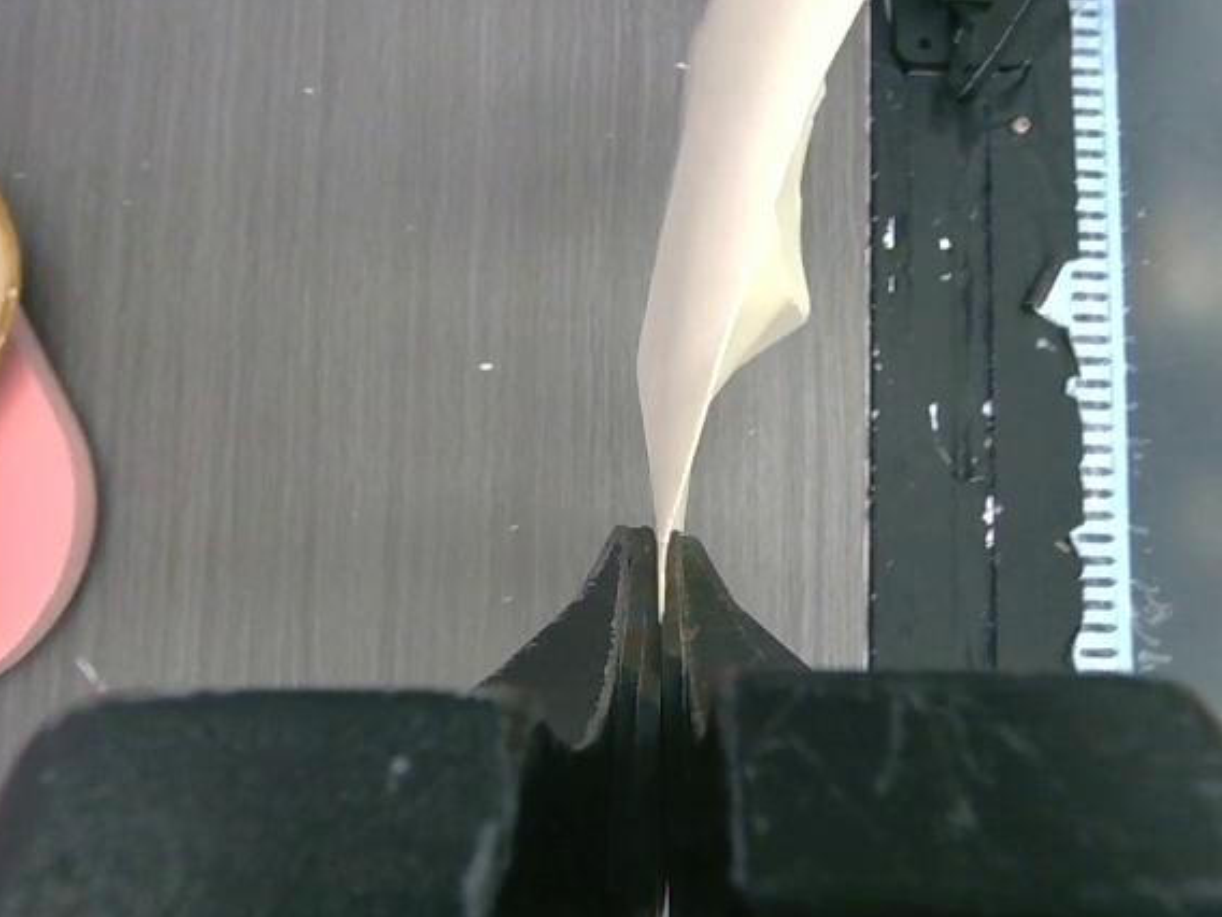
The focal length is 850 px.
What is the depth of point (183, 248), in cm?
42.3
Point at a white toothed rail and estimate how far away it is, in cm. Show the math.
Pixel: (1098, 354)
Edge pixels: (1035, 311), (1126, 308)
Size in the image = √((1126 − 1035)² + (311 − 308)²) = 91 px
Real size ≈ 4.7 cm
Depth = focal length × real size / size in the image = 850 × 4.7 / 91 = 43.9 cm
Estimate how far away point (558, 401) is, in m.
0.417
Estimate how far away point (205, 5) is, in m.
0.436
